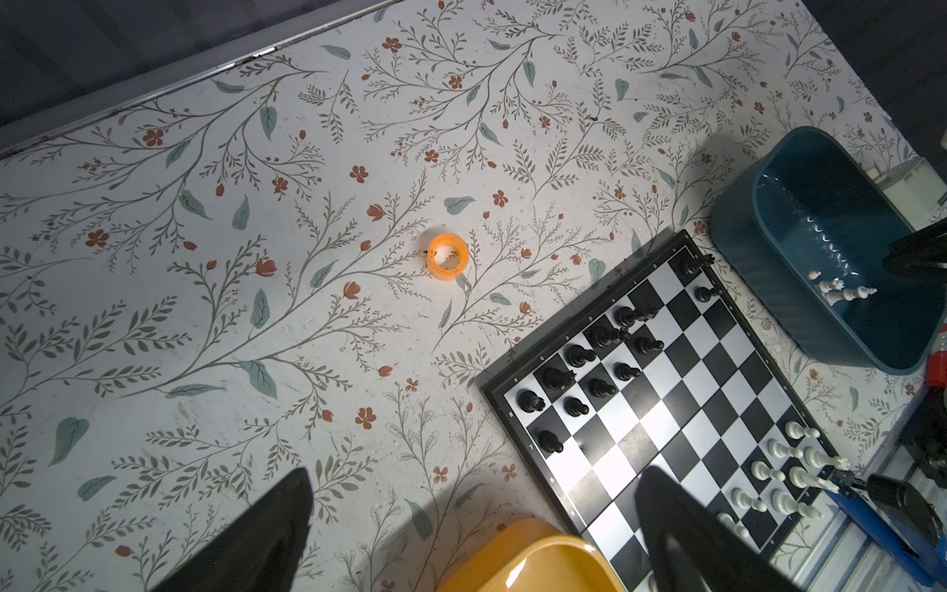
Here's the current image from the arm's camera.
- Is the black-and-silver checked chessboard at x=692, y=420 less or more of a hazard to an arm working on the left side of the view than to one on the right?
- Less.
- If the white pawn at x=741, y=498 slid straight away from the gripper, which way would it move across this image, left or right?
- Right.
